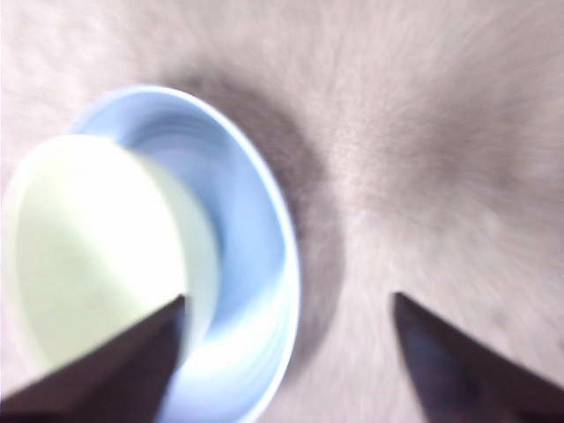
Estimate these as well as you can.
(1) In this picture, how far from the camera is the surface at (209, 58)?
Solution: 21.4 cm
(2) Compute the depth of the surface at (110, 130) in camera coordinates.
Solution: 24.6 cm
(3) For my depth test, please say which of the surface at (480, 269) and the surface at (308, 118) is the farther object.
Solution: the surface at (308, 118)
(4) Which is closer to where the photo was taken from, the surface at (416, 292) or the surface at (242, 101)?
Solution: the surface at (416, 292)
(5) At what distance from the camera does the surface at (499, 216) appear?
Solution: 15.3 cm
